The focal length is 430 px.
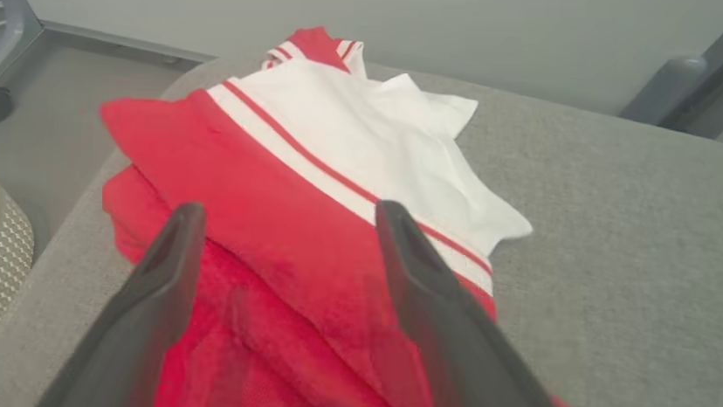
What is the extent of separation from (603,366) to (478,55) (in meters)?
0.422

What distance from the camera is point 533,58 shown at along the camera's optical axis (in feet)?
1.713

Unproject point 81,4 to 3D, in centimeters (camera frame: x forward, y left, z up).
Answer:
(58.2, 42.7, 30.3)

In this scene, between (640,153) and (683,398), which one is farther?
(640,153)

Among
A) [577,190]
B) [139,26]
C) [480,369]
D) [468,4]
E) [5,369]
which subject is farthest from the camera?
[139,26]

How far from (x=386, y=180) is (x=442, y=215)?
0.092ft

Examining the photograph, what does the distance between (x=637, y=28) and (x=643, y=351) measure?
1.297 feet

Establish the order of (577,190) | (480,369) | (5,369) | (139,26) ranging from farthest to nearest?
(139,26) → (577,190) → (5,369) → (480,369)

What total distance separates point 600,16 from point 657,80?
11.1 cm

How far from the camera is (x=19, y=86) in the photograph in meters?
0.635

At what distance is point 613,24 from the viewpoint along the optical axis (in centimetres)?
46.5

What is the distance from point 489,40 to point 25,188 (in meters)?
0.652

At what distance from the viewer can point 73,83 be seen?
25.44 inches

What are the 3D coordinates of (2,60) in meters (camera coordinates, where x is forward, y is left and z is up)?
(0.627, 0.605, 0.237)

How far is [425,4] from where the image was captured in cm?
48.3

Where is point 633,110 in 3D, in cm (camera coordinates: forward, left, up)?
(55.0, -32.0, 11.1)

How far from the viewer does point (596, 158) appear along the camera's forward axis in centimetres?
25.3

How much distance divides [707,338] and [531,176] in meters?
0.096

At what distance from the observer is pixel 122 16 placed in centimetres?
59.0

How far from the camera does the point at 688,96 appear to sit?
525 mm

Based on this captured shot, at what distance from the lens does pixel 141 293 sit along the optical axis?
0.074 metres

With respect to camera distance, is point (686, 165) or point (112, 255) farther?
point (686, 165)

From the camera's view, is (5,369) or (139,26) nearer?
(5,369)
